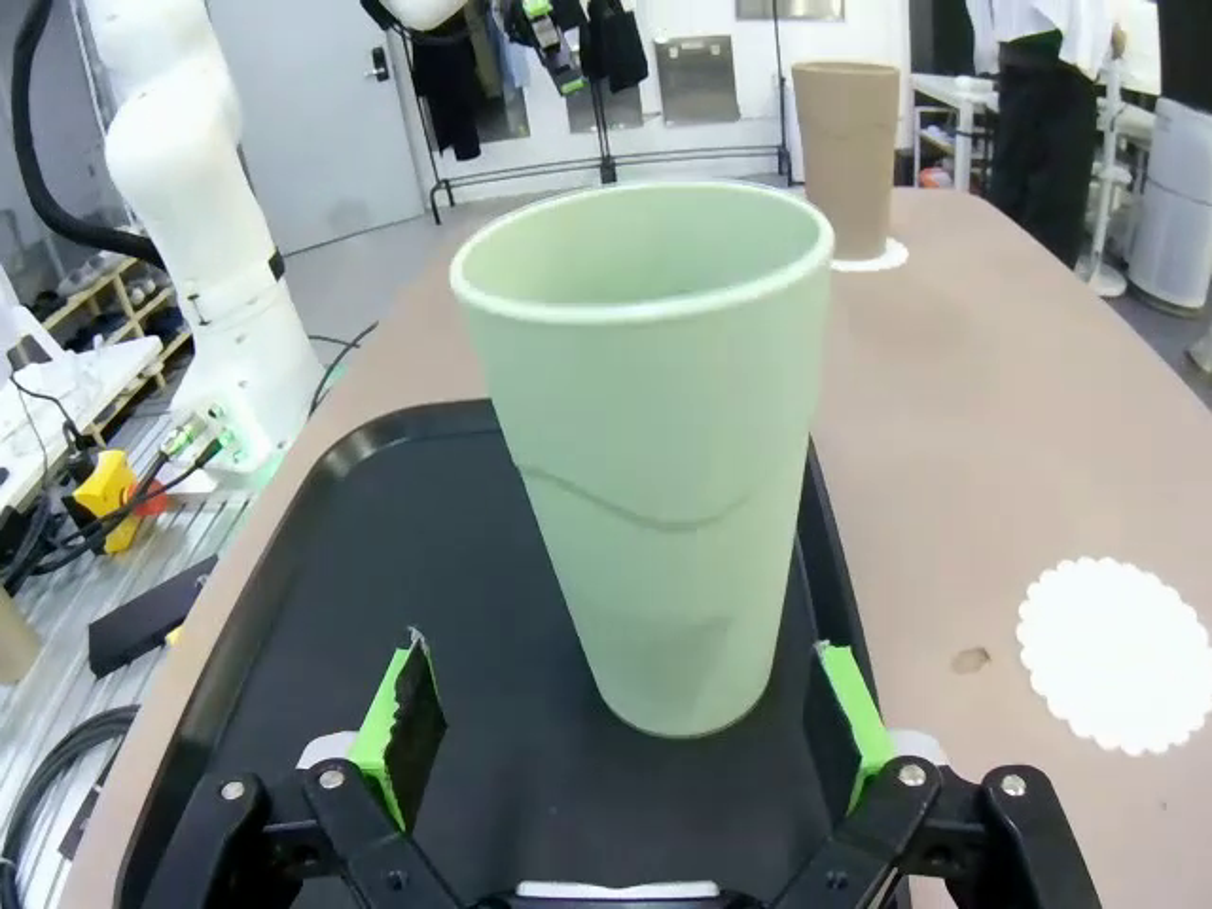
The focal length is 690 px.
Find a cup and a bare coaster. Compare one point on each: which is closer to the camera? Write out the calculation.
Cup: pixel (654, 457), depth ~ 13.7 cm
Bare coaster: pixel (1118, 650), depth ~ 21.3 cm
Comparison: 13.7 < 21.3
Closer: cup
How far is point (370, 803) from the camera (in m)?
0.086
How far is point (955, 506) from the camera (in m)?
0.290
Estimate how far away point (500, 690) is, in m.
0.242
